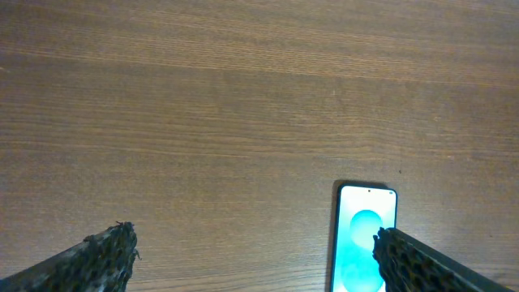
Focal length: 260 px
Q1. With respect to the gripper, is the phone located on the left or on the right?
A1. Right

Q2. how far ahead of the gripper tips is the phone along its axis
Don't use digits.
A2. Nineteen centimetres

